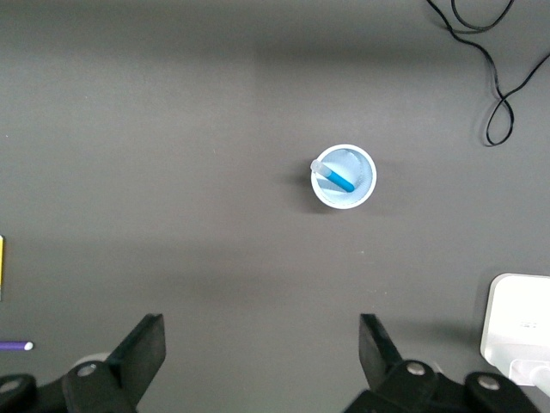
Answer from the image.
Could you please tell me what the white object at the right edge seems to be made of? Plastic, by the look of it
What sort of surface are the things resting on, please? A plain, smooth grey surface
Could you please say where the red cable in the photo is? The cable is black, at the top right
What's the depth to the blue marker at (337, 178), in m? 0.499
